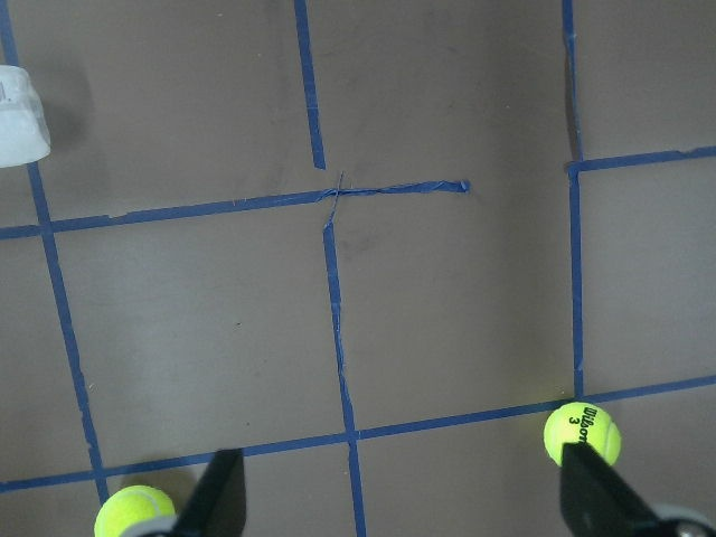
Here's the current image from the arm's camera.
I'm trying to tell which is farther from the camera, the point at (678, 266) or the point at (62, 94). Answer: point at (678, 266)
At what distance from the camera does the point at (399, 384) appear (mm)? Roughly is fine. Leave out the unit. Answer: 518
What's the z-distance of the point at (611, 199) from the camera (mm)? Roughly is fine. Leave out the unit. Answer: 505
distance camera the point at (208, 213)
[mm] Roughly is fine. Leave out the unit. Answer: 469
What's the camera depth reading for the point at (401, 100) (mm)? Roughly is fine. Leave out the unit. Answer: 467
